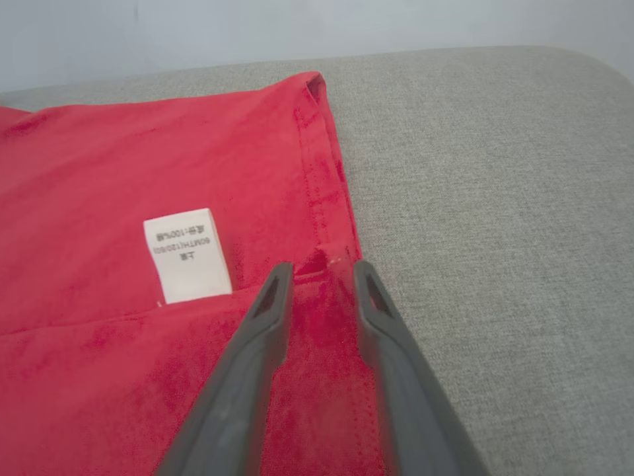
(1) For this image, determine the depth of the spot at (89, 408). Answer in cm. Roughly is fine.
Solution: 12
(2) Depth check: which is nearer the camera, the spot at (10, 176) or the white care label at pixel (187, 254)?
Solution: white care label at pixel (187, 254)
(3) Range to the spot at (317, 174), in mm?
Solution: 182
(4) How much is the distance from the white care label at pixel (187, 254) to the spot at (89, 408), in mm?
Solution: 67
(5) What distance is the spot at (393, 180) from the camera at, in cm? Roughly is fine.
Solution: 18
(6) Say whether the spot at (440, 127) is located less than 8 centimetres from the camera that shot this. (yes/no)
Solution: No
